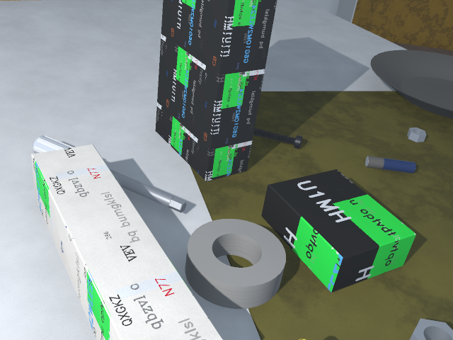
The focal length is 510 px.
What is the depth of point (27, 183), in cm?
38.7
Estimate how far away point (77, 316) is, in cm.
28.9
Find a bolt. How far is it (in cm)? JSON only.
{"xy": [279, 137], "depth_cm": 48.1}
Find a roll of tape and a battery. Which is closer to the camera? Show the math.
Roll of tape: at (228, 279), depth ≈ 29.9 cm
Battery: at (390, 164), depth ≈ 46.3 cm
Compare the depths: 29.9 < 46.3
Answer: roll of tape
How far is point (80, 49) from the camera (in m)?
0.630
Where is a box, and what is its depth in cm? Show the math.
Position in the image: (336, 228)
Opposite edges: (296, 178), (382, 273)
Span in pixels = √((382 - 296)² + (273 - 178)²) = 128 px
Physical span ≈ 9.0 cm
Distance = focal length × physical span / span in pixels = 510 × 9.0 / 128 = 35.9 cm
